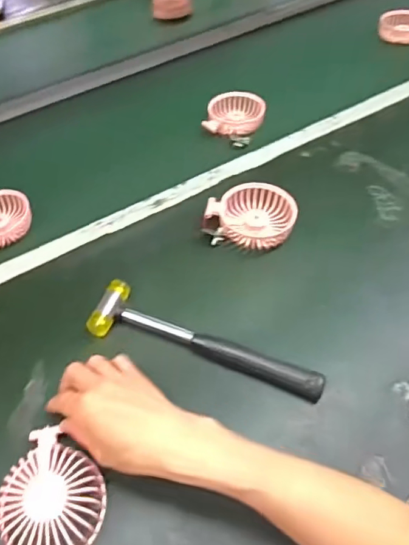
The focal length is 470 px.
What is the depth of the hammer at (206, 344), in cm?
48.6
